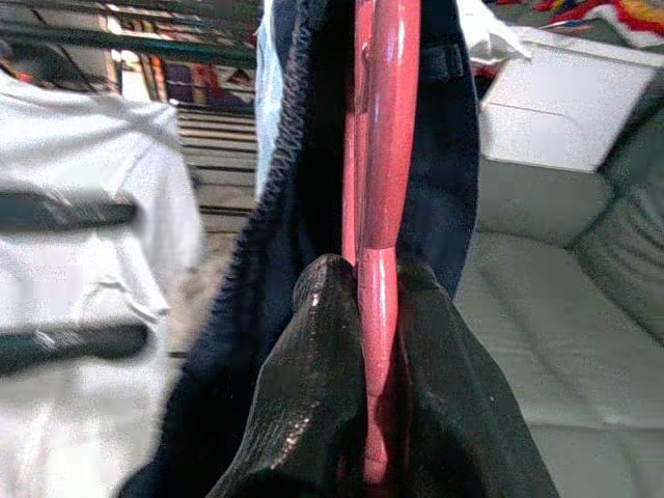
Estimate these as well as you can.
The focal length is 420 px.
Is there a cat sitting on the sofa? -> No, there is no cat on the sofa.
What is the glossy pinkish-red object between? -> It is between the two black gripper fingers.
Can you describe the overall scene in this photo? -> A black gripper is holding a glossy pinkish-red object, with dark navy fabric right behind it. White cloth and dark rack bars are on the left, and a pale padded sofa is on the right. Some colorful fabric can be seen in the background near the top.
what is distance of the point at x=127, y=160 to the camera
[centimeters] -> About 51 centimeters.
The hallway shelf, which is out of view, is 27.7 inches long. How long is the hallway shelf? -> 27.7 inches
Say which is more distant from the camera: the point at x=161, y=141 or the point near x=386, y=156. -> That's the point at x=161, y=141.
